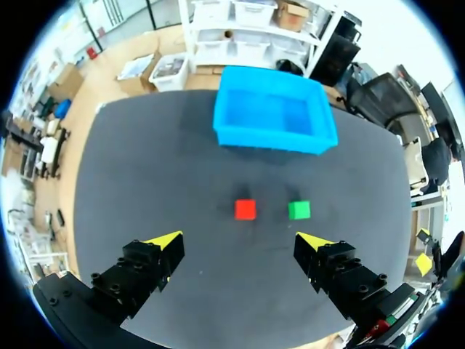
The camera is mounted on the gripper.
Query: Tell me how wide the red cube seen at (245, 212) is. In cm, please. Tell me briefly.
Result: 3.2 centimeters, roughly.
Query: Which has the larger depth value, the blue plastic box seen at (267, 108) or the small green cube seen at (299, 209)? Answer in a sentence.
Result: The more distant is the blue plastic box.
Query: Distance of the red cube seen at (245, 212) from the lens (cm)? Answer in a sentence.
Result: The camera is 24.2 centimeters from the red cube seen at (245, 212).
